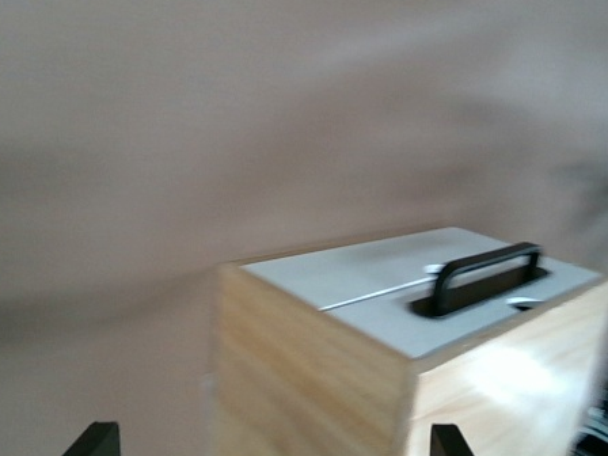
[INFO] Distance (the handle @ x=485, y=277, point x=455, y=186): 246 millimetres
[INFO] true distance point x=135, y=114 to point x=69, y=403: 216 millimetres
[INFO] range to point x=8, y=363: 348 millimetres
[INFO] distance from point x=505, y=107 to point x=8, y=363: 609 millimetres
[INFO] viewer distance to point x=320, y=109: 470 millimetres
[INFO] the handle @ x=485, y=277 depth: 420 millimetres
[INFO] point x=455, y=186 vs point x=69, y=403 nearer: point x=69, y=403
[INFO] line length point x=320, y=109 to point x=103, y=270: 229 millimetres
